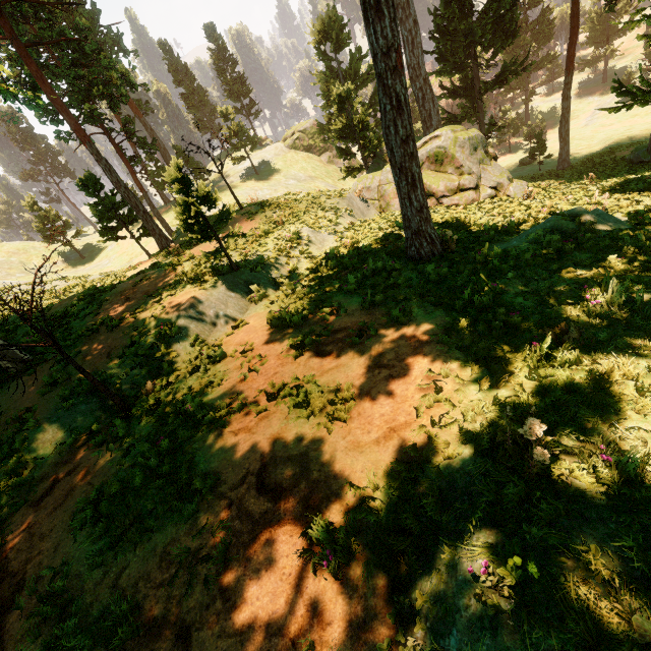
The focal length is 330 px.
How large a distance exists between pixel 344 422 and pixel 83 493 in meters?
4.79

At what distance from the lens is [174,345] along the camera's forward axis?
30.3 feet

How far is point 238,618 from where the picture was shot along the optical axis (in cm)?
346

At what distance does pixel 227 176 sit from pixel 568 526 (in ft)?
184

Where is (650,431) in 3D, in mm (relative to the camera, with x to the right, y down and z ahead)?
(3286, 1075, 3291)

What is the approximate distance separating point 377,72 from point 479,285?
527 centimetres

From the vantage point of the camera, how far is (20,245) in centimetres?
4472

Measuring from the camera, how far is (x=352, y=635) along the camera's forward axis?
2973mm

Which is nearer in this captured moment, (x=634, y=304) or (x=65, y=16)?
(x=634, y=304)

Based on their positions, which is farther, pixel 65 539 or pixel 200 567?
pixel 65 539

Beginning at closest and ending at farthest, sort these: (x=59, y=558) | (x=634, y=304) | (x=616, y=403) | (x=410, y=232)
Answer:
1. (x=616, y=403)
2. (x=59, y=558)
3. (x=634, y=304)
4. (x=410, y=232)

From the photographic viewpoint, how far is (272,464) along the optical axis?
5000 mm

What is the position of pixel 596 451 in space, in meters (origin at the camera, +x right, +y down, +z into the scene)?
(2.57, 1.19, 3.08)

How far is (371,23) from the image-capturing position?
22.0 feet

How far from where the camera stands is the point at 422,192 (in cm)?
876

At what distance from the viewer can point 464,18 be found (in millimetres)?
26359

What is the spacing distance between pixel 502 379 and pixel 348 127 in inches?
1088

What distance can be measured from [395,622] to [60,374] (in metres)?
9.65

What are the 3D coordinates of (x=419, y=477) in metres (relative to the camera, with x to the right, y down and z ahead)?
(1.15, 1.85, 3.97)

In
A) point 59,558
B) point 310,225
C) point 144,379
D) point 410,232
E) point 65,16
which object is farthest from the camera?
point 65,16

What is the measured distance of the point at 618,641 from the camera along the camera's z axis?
6.25 ft

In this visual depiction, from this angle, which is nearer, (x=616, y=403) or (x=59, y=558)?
(x=616, y=403)

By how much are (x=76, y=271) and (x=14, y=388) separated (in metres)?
39.2
